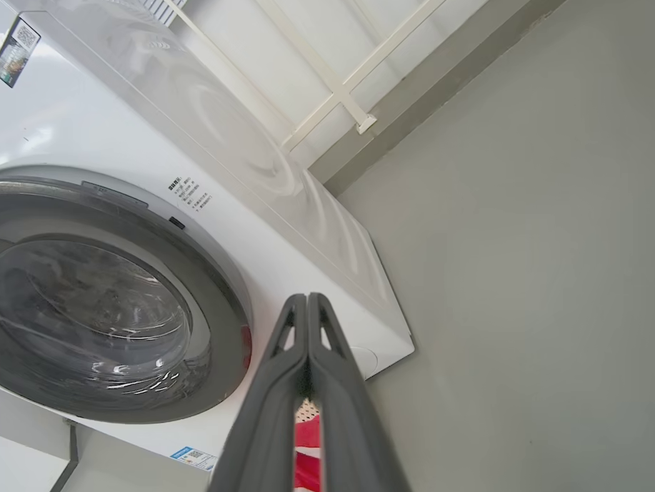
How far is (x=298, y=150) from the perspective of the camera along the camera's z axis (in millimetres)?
1474

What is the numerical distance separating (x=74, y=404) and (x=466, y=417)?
0.666m

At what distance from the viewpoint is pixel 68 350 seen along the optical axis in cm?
57.4

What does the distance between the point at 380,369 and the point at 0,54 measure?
67.8cm

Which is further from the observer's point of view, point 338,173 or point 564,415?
point 338,173

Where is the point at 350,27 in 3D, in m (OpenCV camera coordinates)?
(0.074, -0.762, 1.294)

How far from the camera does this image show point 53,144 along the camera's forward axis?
0.378 meters

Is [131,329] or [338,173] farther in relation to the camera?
[338,173]

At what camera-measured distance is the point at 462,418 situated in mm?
521

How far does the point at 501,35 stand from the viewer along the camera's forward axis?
1.154 meters

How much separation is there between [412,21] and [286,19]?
1.335 feet

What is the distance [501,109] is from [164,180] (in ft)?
3.021

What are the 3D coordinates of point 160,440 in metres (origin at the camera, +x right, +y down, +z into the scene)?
(-0.364, 0.422, 0.699)

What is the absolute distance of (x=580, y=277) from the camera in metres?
0.549

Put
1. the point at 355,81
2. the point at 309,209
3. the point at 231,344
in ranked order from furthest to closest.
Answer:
the point at 355,81 → the point at 309,209 → the point at 231,344

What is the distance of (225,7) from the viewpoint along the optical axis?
1.235m

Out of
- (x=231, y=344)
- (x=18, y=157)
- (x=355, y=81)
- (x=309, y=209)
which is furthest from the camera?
(x=355, y=81)

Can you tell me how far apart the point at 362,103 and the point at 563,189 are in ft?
3.153

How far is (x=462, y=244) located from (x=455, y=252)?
0.020 metres

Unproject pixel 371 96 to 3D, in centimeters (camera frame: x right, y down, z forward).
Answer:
(16.6, -58.9, 146.3)

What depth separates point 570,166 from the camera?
71.0 cm

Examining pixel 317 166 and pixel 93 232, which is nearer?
pixel 93 232

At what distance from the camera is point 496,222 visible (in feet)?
2.446
